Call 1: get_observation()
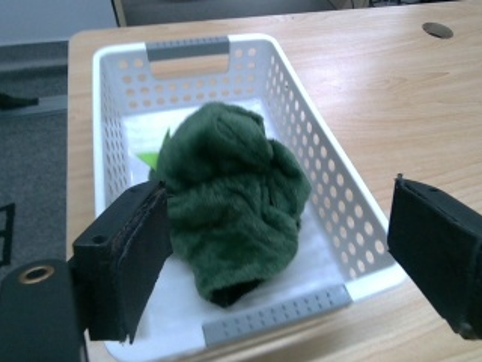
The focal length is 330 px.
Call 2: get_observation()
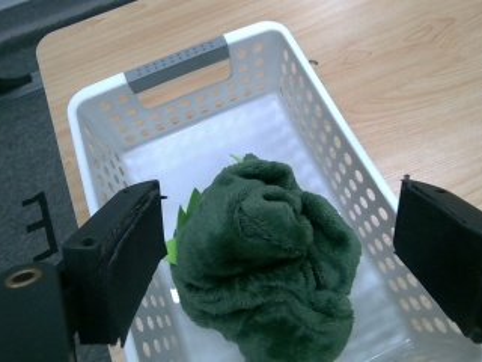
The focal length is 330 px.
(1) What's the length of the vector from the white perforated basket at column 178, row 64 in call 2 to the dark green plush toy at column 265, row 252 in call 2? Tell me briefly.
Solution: About 157 mm apart.
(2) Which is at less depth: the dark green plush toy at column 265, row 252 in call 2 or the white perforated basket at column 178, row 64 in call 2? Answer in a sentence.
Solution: It looks like the dark green plush toy is nearer.
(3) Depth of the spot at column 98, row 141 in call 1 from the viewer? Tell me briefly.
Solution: Somewhere near 227 mm.
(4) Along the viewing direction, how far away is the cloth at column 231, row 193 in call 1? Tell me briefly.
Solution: Depth: 215 mm.
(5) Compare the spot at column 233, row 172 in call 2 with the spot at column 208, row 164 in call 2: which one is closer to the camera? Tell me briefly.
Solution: Closer: the spot at column 233, row 172 in call 2
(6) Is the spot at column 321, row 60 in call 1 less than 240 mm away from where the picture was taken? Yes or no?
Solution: no
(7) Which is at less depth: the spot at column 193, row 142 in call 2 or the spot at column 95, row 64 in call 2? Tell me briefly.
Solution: the spot at column 193, row 142 in call 2
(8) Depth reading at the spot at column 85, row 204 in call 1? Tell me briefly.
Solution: Around 285 mm.
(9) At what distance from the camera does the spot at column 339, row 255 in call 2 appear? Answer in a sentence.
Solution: I'd estimate 195 mm.
